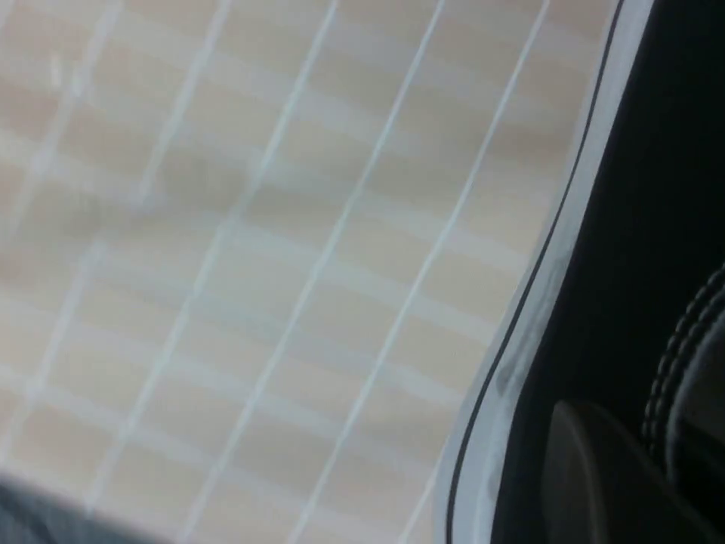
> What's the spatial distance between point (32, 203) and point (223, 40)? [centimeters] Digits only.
11.6
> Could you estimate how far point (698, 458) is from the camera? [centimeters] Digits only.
9.3
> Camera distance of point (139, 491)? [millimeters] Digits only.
319
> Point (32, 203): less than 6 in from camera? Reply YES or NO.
NO
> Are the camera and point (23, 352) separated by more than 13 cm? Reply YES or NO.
YES
